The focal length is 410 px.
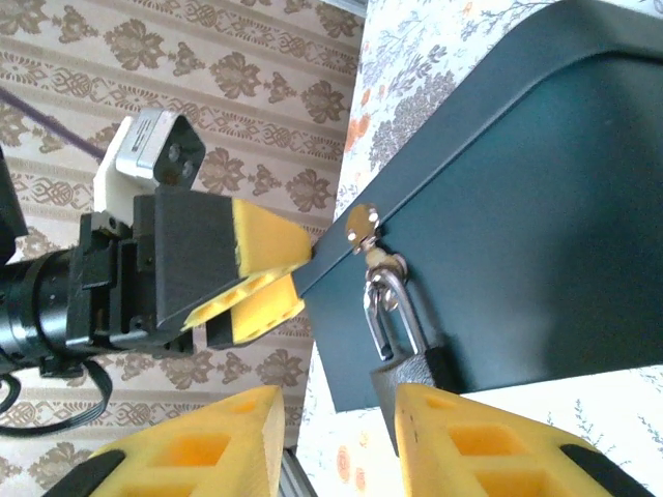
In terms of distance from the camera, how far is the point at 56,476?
1.693 feet

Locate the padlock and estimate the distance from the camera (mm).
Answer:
[412,364], 116 mm

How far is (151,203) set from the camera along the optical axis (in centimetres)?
18.3

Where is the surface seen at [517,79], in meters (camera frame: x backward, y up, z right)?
(-0.089, 0.038, 0.041)

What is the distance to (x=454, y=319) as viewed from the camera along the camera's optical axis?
11.5 cm

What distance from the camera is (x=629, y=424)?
18.2 cm

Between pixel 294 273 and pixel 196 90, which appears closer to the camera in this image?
pixel 294 273

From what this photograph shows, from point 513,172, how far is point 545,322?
0.117ft

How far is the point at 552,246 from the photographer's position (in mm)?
89

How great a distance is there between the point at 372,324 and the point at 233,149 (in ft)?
1.669

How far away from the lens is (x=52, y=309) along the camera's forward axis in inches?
6.90

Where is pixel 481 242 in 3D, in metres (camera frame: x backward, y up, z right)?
(-0.105, 0.001, 0.038)

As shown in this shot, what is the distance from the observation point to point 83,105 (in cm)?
51.7

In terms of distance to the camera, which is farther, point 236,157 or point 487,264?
point 236,157

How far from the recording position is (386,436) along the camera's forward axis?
361 mm

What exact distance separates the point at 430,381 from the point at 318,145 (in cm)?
56.3

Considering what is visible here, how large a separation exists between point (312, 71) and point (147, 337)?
0.561 m

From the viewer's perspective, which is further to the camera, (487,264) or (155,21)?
(155,21)

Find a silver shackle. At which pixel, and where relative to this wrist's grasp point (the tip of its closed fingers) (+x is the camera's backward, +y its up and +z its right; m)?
(387, 300), offset (-0.042, 0.018, 0.017)
